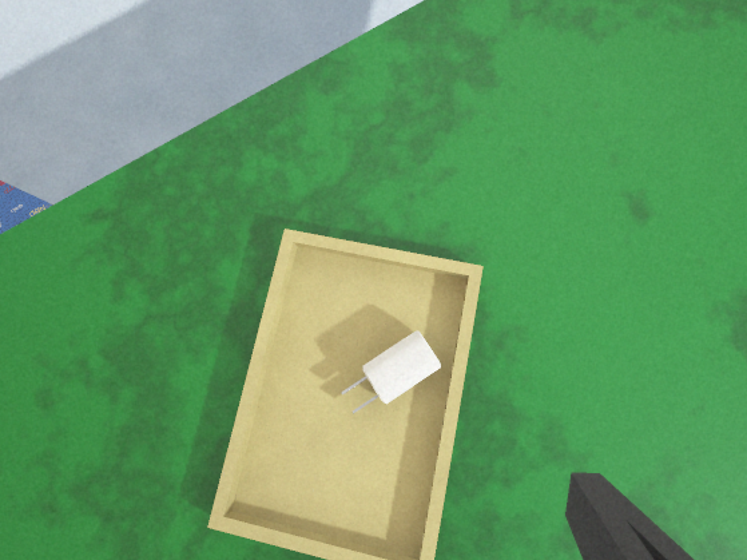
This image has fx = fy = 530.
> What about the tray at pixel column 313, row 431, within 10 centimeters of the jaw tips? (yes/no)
No
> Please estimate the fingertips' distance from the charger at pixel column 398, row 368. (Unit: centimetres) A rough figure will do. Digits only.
23
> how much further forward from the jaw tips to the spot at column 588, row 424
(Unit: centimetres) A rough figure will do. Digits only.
21
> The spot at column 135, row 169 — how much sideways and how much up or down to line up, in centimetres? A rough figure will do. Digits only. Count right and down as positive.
-15, -1
